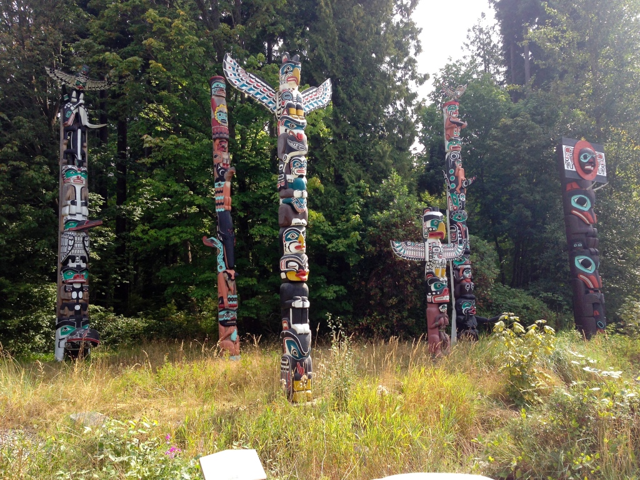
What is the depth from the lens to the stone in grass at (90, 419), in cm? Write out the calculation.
Edges: (70, 419), (106, 416)
Real size across the view ≈ 33.8 cm
Apparent size = √((106 − 70)² + (419 − 416)²) = 36 px
Focal length ≈ 460 px
Distance from the camera = focal length × real size / apparent size = 460 × 33.8 / 36 = 431.9 cm
